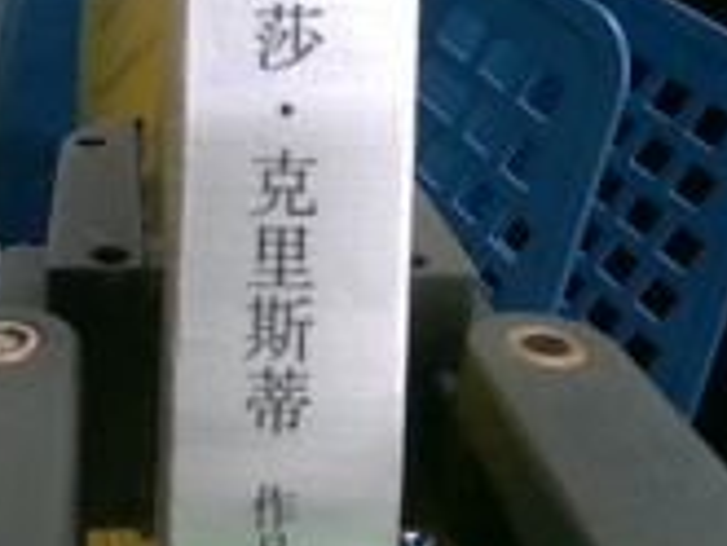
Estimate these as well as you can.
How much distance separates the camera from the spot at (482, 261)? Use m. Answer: The spot at (482, 261) sits about 0.288 m away.
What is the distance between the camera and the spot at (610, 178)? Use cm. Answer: Looks like 35.9 cm.
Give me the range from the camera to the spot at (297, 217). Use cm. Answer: Looks like 7.2 cm.
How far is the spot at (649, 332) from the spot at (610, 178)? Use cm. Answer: It comes to 5.6 cm.
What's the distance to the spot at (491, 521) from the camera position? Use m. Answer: 0.079 m or so.
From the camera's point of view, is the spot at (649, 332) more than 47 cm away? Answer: No.
